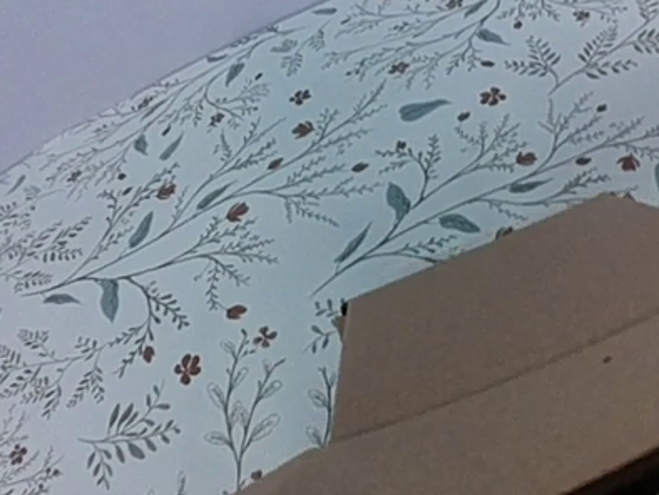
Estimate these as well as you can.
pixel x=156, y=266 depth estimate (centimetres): 35
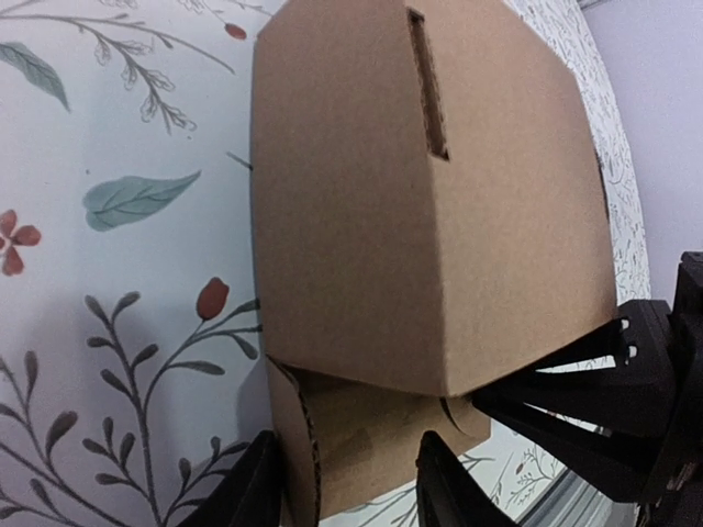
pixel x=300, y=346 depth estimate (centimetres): 8
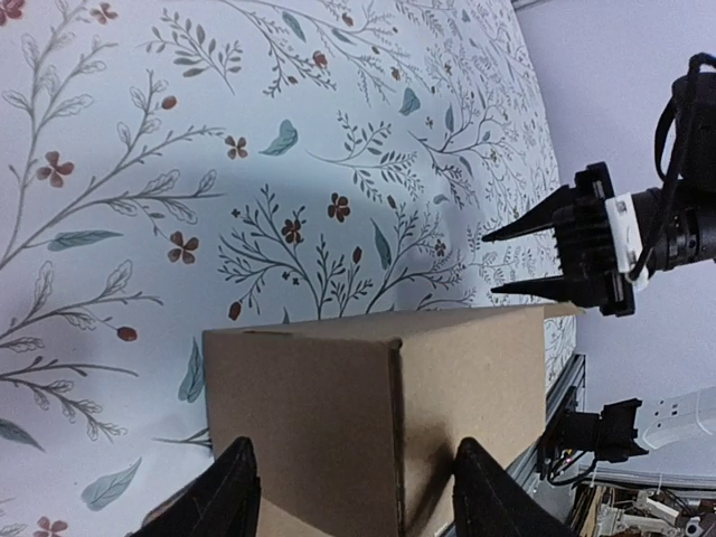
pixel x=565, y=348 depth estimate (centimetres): 55
